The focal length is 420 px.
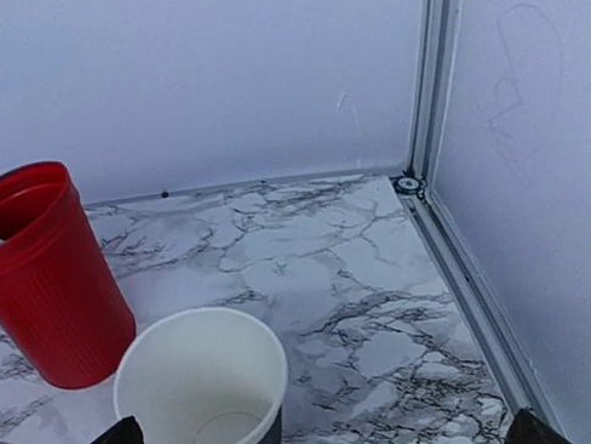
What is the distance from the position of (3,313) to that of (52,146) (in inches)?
12.25

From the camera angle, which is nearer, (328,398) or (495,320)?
(328,398)

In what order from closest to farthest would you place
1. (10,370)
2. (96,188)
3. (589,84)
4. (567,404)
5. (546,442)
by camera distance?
(546,442) → (589,84) → (567,404) → (10,370) → (96,188)

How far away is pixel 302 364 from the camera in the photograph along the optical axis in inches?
12.40

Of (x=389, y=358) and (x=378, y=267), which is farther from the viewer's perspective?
(x=378, y=267)

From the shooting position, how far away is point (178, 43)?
1.405 feet

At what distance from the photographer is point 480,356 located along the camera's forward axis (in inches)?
12.18

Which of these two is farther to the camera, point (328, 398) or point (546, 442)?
point (328, 398)

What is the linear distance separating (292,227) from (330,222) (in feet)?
0.14

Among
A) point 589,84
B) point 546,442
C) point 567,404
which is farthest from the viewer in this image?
point 567,404

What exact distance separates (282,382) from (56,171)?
0.23 m

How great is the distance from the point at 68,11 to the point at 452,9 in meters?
0.43

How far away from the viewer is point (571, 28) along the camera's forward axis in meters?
0.24

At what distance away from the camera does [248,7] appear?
0.41m

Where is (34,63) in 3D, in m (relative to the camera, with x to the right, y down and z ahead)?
(-0.312, -0.188, 0.408)

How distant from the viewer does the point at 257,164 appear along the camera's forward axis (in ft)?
1.77

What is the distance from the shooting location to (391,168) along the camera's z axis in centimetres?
56.5

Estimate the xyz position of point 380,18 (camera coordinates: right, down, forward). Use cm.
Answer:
(9.6, -23.5, 43.8)

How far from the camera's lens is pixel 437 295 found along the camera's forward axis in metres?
0.36

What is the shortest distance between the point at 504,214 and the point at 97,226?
457mm

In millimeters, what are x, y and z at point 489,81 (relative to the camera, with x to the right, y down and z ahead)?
(195, -144, 376)

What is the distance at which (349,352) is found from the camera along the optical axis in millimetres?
321

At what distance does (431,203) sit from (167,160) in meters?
0.34
